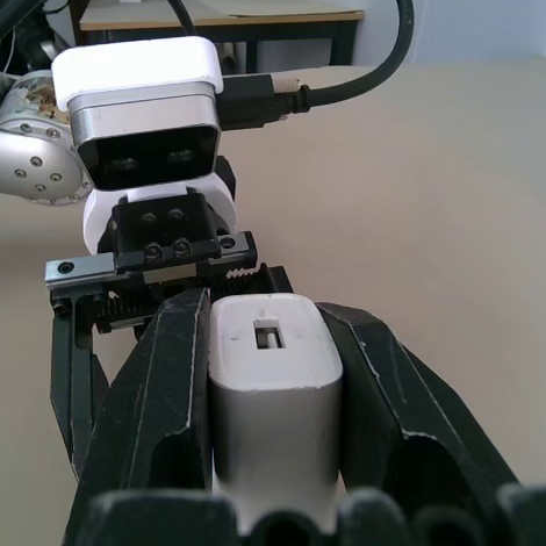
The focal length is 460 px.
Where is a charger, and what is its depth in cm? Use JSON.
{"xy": [273, 372], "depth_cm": 7.3}
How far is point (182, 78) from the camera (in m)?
0.122
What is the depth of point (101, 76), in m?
0.118
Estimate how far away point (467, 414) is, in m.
0.062
